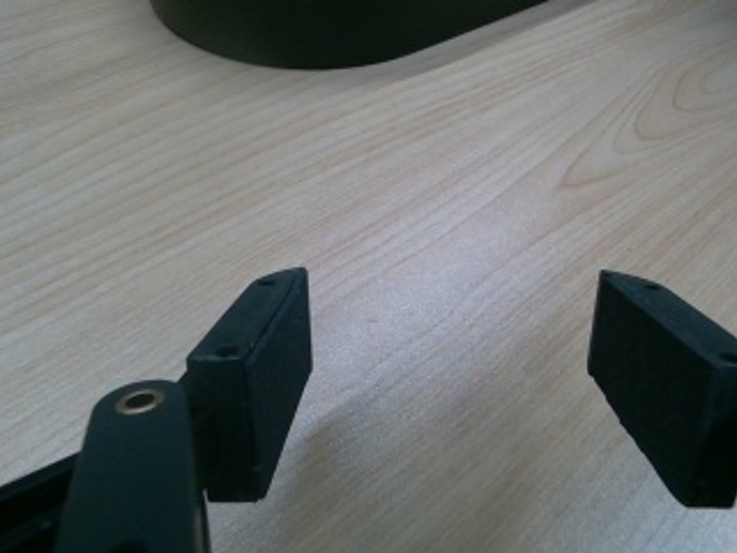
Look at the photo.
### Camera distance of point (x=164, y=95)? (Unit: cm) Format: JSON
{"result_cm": 19.0}

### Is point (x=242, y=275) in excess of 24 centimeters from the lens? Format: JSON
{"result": false}

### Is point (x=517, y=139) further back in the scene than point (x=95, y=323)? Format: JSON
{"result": true}

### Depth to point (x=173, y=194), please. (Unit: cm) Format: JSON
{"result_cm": 16.0}

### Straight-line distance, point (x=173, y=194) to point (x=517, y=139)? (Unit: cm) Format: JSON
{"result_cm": 11.9}

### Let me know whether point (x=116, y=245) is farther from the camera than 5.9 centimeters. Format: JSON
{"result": true}

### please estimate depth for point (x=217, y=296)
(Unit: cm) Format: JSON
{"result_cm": 13.7}

